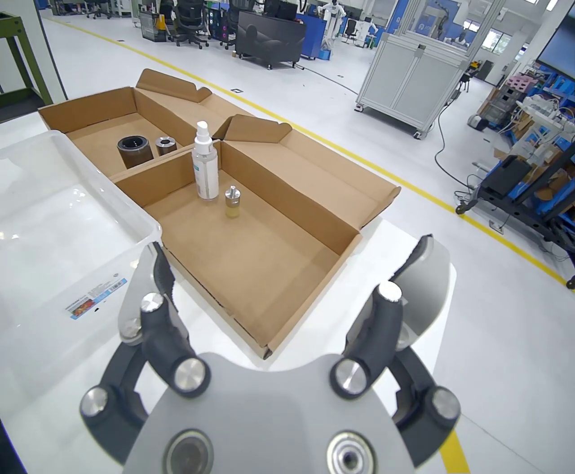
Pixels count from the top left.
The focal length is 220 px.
**How far does the camera sit from pixel (x=207, y=242) in centimeters?**
35.6

**How far does the camera sit from pixel (x=472, y=101) in centimeters?**
456.9

**How far does the camera sit from pixel (x=67, y=33) in centimeters?**
321.4

**How far does the camera sit from pixel (x=81, y=427) in centimeters?**
19.8

**How far does the camera sit from pixel (x=121, y=60) in centimeters?**
258.1

